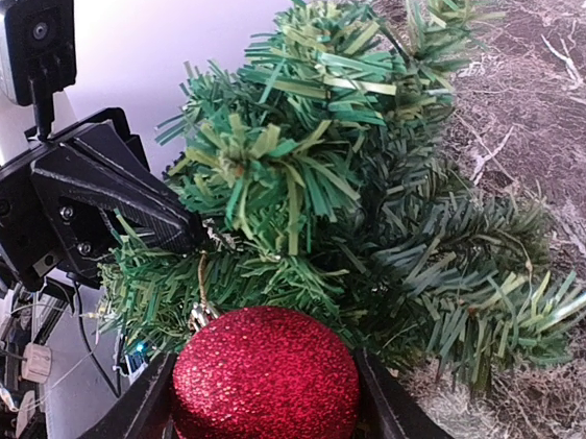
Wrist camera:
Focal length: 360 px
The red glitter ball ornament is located 2.1 cm from the end effector's fingertips.
